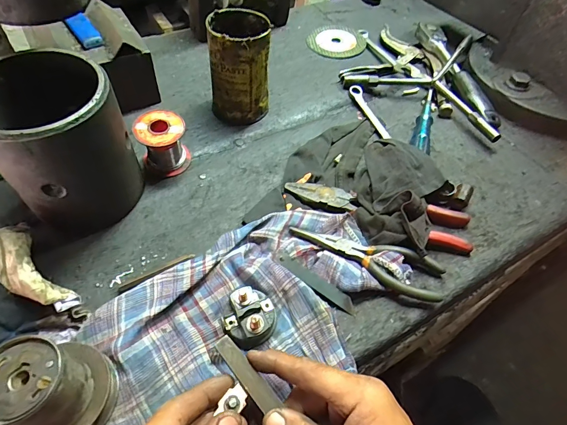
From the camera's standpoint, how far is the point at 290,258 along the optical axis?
348mm

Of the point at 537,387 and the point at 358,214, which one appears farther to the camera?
the point at 537,387

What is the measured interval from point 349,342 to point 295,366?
0.263 ft

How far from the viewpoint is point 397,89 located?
556mm

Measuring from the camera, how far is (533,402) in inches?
43.82

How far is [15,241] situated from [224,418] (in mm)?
231

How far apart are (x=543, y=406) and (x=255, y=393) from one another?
1273 mm

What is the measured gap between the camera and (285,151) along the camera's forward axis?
1.486 feet

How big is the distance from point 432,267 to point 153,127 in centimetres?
32.2

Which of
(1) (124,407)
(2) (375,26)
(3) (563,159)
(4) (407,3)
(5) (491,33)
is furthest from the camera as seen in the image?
(4) (407,3)

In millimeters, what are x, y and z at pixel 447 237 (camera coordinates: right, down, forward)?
(168, 25, 367)

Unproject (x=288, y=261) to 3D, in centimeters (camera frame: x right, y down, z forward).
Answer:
(0.5, 4.7, 34.6)

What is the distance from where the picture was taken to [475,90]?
1.702ft

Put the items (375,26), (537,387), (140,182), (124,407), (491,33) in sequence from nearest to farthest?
1. (124,407)
2. (140,182)
3. (491,33)
4. (375,26)
5. (537,387)

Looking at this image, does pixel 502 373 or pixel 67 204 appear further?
pixel 502 373

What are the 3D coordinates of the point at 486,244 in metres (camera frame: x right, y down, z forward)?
(0.216, 0.034, 0.382)

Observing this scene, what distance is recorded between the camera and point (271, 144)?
45.9 cm

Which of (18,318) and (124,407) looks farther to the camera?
(18,318)

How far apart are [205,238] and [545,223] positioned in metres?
0.380

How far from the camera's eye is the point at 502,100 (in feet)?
1.649

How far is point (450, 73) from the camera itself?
552 millimetres

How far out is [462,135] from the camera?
49.2cm

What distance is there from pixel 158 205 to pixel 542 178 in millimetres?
461
